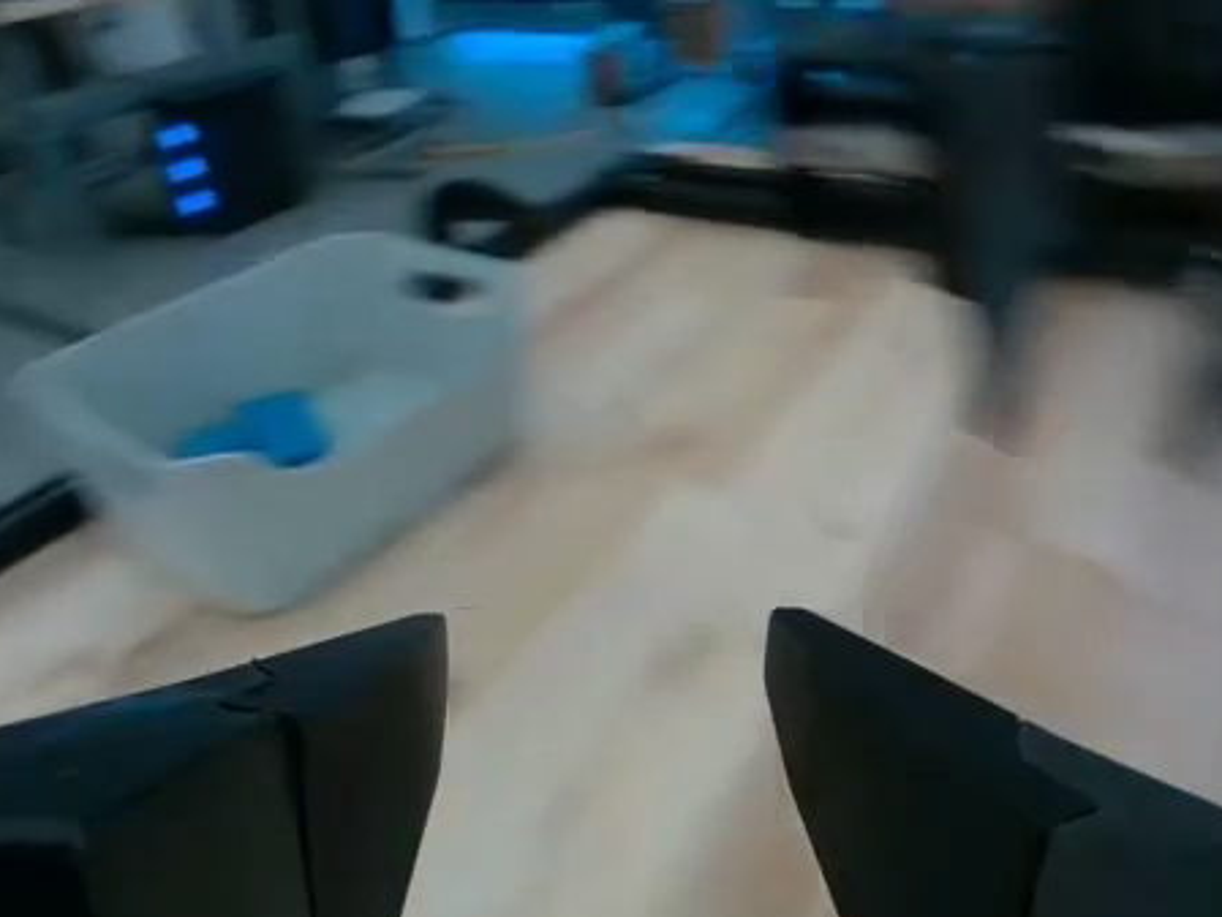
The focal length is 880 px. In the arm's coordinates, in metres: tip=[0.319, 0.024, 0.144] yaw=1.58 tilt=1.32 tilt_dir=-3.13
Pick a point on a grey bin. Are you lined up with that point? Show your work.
Grey bin: pixel (325, 325)
Going straight down, the gripper lands: below the picture
Offset right in the picture ≈ -0.121 m
Offset up in the picture ≈ 0.363 m
Picture right, in the arm's axes = (cos(yaw), sin(yaw)) = (cos(1.58), sin(1.58)) = (-0.009, 1.000)
Picture up, in the arm's axes = (-sin(yaw), cos(yaw)) = (-1.000, -0.009)
Move = offset right * picture right + offset up * picture up = -0.121 * (-0.009, 1.000) + 0.363 * (-1.000, -0.009) = (-0.362, -0.124) m
Target = tip + move = (0.319, 0.024) + (-0.362, -0.124) = (-0.043, -0.100) m
Distance to move = sqrt((-0.362)^2 + (-0.124)^2) = 0.383 m
Lined up (within 0.02 m)? 0.383 >= 0.02, so no
